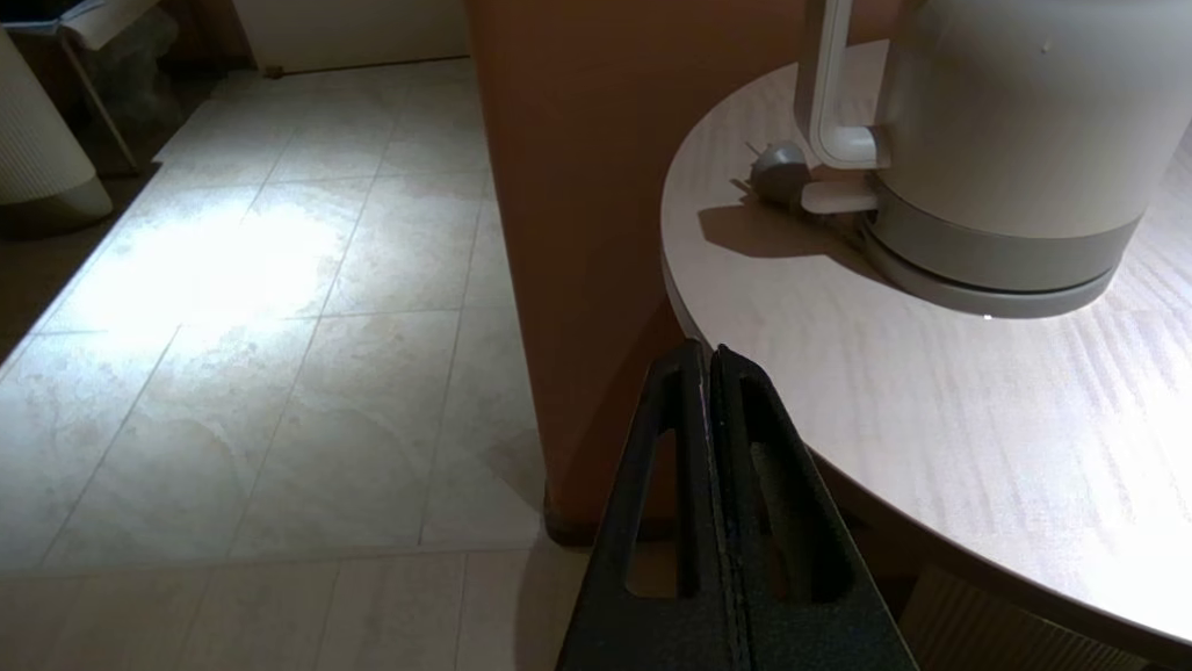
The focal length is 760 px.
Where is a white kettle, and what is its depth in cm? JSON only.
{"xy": [1047, 69], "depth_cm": 31.6}
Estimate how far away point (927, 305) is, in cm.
41.0
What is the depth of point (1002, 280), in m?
0.39
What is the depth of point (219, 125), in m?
2.40
